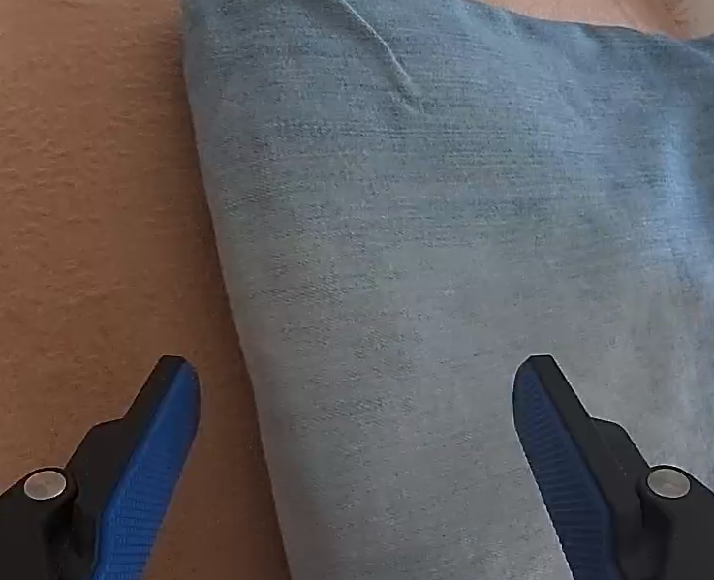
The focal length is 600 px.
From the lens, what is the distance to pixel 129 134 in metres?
0.170

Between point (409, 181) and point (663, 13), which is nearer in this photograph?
point (409, 181)

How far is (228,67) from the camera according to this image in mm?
147

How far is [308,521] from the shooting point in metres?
0.130

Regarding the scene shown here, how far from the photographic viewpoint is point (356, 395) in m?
0.136

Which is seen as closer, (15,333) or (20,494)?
(20,494)

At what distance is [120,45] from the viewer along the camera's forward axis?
177mm

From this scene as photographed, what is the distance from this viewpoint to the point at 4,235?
0.141 meters

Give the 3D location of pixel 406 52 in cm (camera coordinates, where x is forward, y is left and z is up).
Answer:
(16.4, -1.5, 6.9)

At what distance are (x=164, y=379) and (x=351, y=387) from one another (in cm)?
4.7

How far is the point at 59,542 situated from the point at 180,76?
15.8cm

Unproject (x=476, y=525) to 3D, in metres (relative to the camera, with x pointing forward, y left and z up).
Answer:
(0.138, -0.029, -0.059)

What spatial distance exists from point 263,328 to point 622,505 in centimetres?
8.9

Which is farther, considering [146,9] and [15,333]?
[146,9]

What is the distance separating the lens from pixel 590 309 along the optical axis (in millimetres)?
173

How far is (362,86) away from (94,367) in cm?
10.3

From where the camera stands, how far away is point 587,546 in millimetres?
77

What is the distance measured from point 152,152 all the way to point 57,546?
13.1cm

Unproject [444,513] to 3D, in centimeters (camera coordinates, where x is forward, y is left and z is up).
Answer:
(13.6, -2.1, -5.4)

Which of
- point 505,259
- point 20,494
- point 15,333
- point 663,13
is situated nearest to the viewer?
point 20,494

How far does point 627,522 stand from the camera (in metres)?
0.071

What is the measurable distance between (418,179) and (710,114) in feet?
0.528

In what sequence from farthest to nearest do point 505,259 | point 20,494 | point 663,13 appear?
point 663,13 > point 505,259 > point 20,494
